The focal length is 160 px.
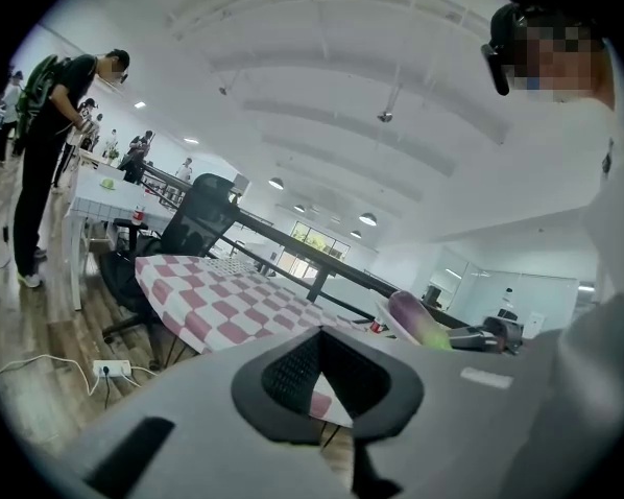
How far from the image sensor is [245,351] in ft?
0.232

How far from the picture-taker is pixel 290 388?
0.069 metres

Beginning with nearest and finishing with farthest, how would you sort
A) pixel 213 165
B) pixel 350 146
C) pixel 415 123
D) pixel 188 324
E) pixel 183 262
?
pixel 188 324 → pixel 183 262 → pixel 415 123 → pixel 350 146 → pixel 213 165

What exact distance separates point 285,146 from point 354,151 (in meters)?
2.267

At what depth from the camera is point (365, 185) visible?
462.4 centimetres

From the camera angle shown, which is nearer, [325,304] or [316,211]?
[325,304]

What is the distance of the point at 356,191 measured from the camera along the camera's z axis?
506.7 cm

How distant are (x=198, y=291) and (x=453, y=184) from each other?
4841mm

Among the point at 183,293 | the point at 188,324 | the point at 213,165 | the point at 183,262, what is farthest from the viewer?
the point at 213,165

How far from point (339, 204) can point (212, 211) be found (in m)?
5.220

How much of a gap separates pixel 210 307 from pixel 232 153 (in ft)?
21.315

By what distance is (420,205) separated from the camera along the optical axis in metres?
4.092

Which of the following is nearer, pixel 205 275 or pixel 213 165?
pixel 205 275

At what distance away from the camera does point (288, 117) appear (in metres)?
3.518

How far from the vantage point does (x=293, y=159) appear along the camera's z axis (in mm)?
4968

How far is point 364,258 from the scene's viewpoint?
5682mm

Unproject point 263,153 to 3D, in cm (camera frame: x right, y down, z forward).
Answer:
(-174.0, -341.8, 504.7)

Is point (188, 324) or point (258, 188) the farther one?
point (258, 188)

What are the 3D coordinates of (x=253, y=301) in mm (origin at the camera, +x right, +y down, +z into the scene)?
(-258, 225, 647)

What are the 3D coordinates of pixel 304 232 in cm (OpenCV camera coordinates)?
(-30.7, -67.7, 614.5)

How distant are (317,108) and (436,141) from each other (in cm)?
277.3

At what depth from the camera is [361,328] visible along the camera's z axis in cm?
87.7

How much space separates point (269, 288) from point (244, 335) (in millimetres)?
447
